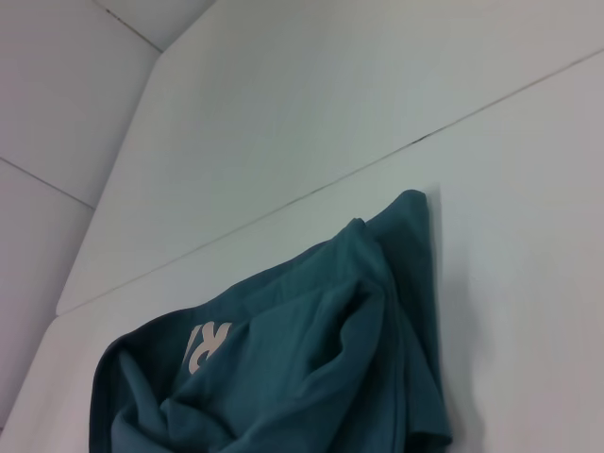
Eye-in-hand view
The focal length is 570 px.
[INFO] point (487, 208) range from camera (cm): 34.2
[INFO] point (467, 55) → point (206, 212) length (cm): 33.7
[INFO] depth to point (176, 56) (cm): 106.7
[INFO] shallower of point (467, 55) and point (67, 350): point (467, 55)
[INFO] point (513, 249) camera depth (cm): 31.3
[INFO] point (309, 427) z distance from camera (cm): 29.4
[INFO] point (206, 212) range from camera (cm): 64.4
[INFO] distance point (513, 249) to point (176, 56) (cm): 89.7
